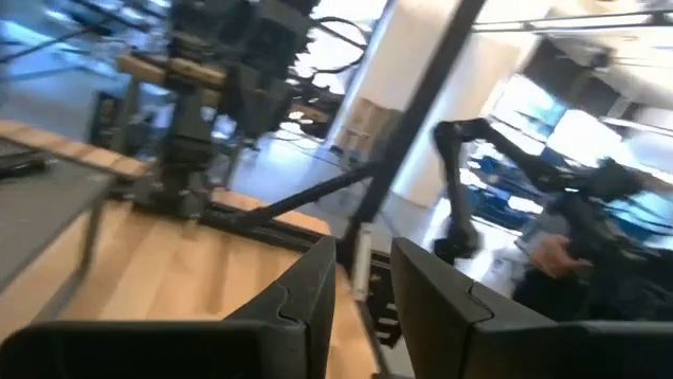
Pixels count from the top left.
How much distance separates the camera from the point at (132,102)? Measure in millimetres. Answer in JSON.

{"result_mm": 1624}

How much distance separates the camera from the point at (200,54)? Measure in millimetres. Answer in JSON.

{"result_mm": 337}

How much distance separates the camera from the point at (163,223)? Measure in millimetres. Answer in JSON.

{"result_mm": 577}

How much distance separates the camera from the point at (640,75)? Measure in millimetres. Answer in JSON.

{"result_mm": 3960}

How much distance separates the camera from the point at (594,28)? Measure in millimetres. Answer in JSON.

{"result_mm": 3240}

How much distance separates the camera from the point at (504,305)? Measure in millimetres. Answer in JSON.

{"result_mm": 63}

